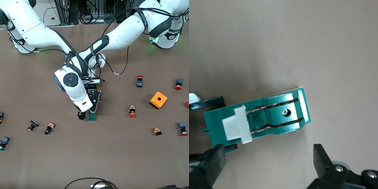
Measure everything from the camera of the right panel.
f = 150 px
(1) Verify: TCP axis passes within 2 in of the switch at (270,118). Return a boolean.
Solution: true
